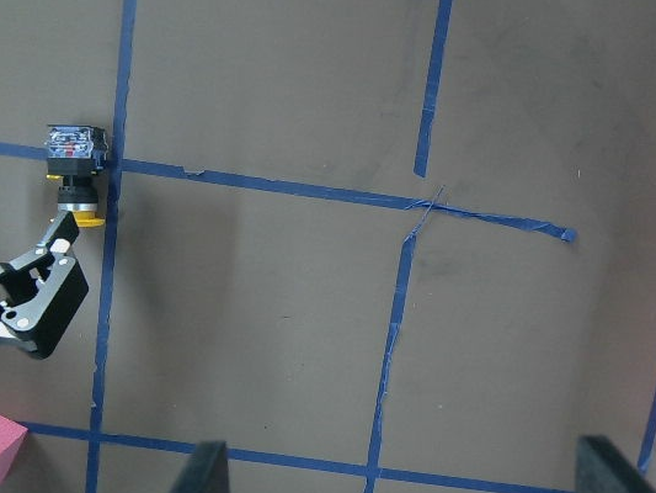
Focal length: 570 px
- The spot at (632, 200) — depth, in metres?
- 0.453 metres or so.
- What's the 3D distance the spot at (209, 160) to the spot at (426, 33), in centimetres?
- I'd say 19.7 centimetres.
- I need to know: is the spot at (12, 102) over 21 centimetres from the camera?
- yep
